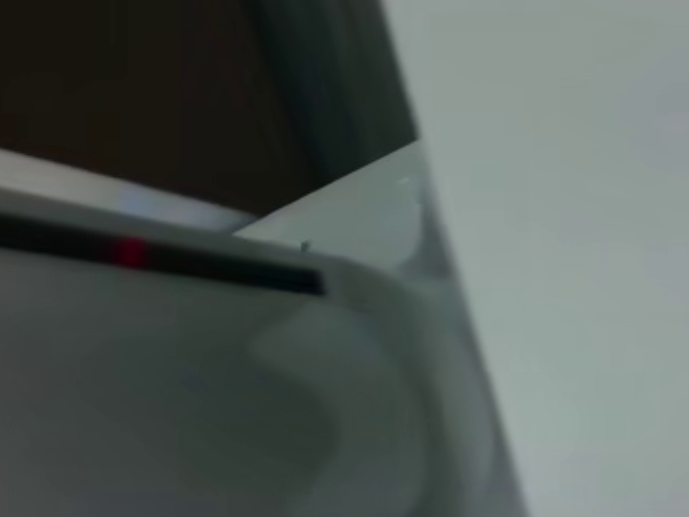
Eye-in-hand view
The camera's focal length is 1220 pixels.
Relative to the camera, the spot at pixel (194, 152) sits at a depth of 1017 millimetres.
The z-distance from the camera to the spot at pixel (225, 380) is 602 millimetres.
The spot at pixel (225, 380) lies at a distance from the spot at pixel (346, 213) of about 293 millimetres.
The spot at pixel (384, 497) lies at a distance from the spot at pixel (649, 479) of about 456 millimetres.
The depth of the spot at pixel (384, 497) is 669 millimetres.
From the viewpoint of this photo, the spot at pixel (346, 213) is 874 millimetres away.
Going straight from the spot at pixel (91, 15) to the spot at pixel (114, 374) covers 514 millimetres.
